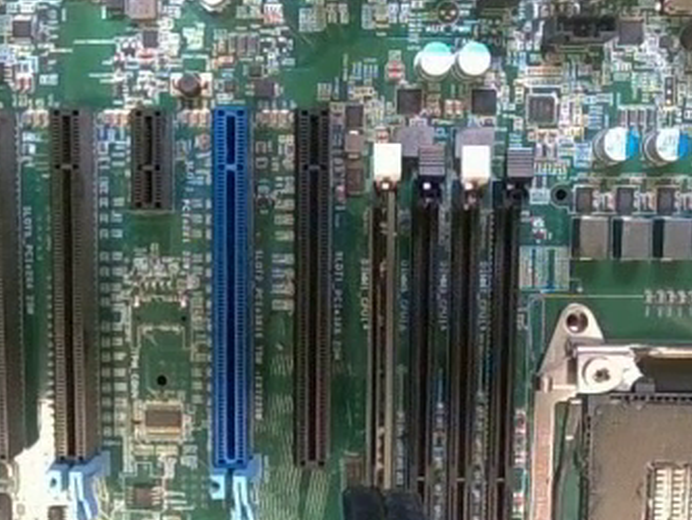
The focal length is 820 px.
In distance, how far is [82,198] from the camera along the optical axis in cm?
20.3

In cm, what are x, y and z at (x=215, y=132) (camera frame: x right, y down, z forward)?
(-3.2, -3.1, 19.9)

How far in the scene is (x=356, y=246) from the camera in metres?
0.21

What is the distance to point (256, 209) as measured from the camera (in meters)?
0.21

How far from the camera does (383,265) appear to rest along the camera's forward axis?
0.674 feet

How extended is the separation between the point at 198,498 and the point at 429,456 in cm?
6.2

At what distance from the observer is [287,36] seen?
0.21m

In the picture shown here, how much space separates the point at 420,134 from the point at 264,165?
40 mm

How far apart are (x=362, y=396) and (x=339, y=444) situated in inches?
0.55

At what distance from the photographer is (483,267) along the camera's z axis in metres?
0.21

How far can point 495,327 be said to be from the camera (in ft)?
0.68

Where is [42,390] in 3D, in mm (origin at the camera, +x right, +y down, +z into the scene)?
(-79, 34, 210)

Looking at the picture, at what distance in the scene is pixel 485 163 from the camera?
0.631 feet

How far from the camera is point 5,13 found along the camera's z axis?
0.21 m

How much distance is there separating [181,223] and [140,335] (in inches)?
1.23

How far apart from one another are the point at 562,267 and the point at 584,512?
0.211 feet

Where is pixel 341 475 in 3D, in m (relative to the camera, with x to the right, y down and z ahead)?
(-0.001, 0.056, 0.212)

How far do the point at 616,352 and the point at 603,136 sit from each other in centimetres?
5.4
